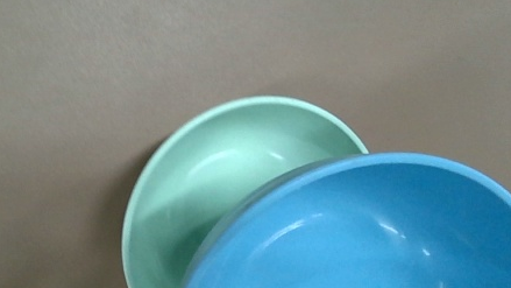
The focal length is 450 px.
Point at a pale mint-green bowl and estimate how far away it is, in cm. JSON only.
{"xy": [250, 140], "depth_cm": 23.5}
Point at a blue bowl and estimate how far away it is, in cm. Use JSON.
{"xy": [385, 280], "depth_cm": 17.1}
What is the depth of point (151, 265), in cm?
22.5
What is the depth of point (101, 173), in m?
0.24
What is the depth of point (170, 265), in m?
0.24
